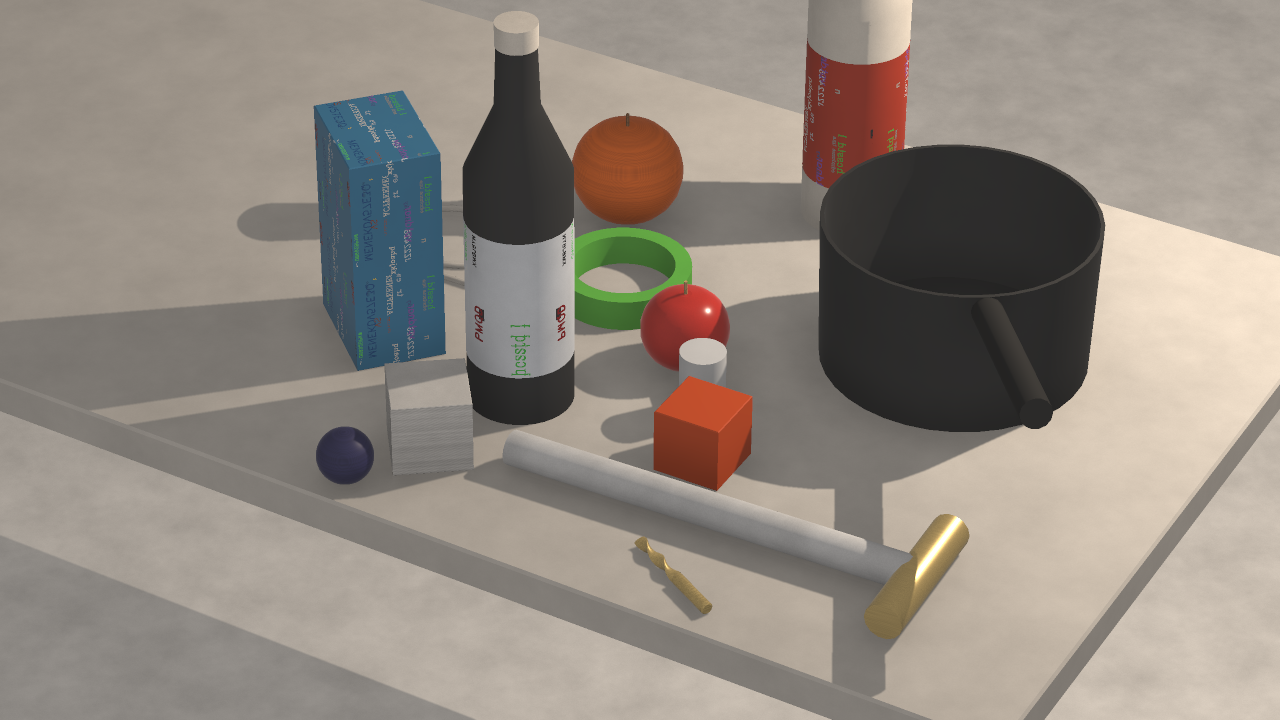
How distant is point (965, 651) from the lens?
2422mm

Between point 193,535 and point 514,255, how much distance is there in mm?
1053

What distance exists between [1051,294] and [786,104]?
5.312ft

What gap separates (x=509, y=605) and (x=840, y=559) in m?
0.994

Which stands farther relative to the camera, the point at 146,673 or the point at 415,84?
the point at 146,673

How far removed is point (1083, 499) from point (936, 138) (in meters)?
1.591

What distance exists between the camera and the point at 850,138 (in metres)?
2.777

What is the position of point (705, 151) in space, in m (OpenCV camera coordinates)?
(0.051, -0.163, 2.926)

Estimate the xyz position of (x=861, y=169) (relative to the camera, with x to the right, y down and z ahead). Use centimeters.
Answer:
(15.9, -13.7, 269.3)

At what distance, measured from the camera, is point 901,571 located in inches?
96.42

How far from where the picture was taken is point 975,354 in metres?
2.581

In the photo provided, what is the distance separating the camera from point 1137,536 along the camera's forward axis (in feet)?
8.280

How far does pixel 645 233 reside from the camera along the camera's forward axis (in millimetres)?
2784

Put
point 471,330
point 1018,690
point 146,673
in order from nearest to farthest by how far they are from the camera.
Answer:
1. point 1018,690
2. point 471,330
3. point 146,673

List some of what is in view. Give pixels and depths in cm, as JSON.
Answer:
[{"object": "cube", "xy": [429, 416], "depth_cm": 254.9}, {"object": "bottle", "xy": [519, 244], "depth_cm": 253.8}]

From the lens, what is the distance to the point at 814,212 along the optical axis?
2829 mm

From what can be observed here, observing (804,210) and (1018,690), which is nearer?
(1018,690)

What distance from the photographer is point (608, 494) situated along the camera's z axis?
2.543 meters
